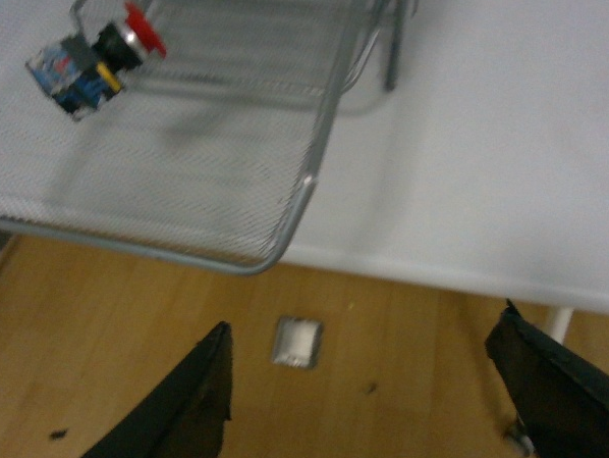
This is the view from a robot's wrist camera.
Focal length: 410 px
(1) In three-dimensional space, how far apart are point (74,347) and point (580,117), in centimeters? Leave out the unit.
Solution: 117.0
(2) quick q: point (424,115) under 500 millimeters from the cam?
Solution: Yes.
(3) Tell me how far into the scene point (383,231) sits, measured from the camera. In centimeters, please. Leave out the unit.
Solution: 30.0
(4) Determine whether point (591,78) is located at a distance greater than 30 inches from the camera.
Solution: No.
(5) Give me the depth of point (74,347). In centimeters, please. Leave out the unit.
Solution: 105.5
